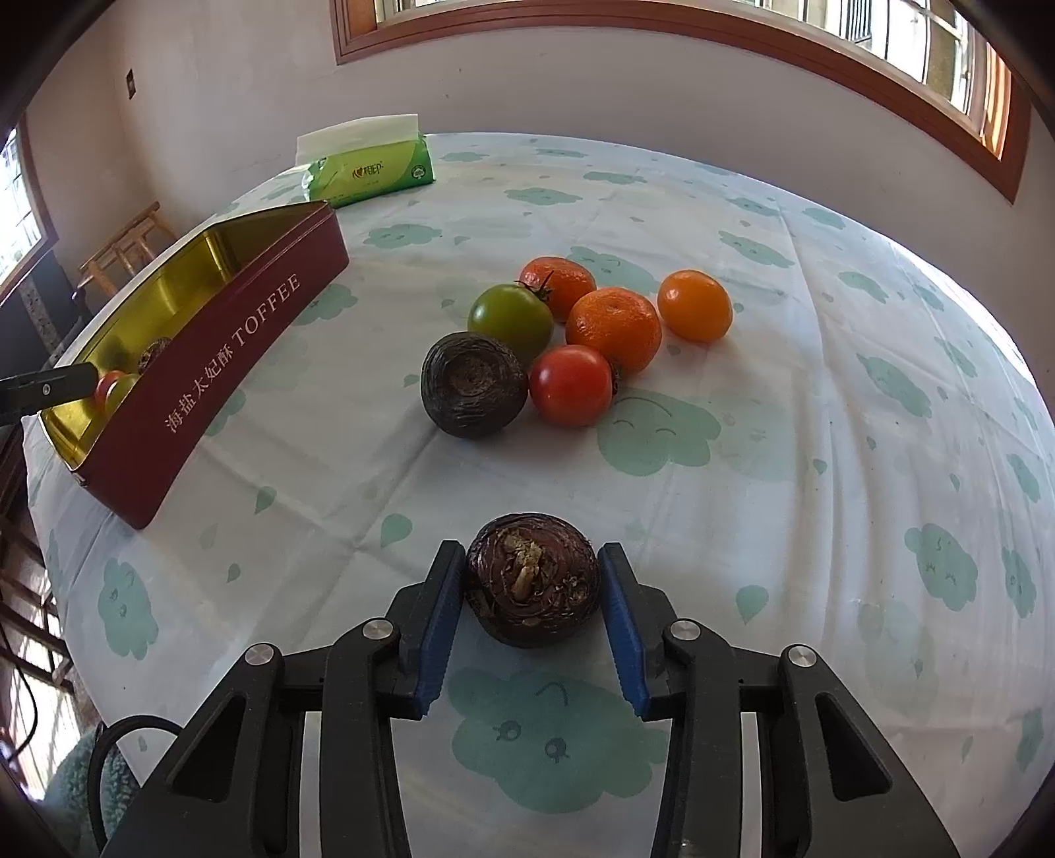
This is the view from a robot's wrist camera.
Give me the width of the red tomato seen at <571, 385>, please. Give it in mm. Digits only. 31
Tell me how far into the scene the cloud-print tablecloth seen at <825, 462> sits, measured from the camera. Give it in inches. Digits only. 5.8
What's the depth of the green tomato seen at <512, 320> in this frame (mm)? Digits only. 158
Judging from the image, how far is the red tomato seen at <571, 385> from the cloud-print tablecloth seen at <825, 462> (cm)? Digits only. 12.2
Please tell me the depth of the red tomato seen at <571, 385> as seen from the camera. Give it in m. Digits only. 0.145
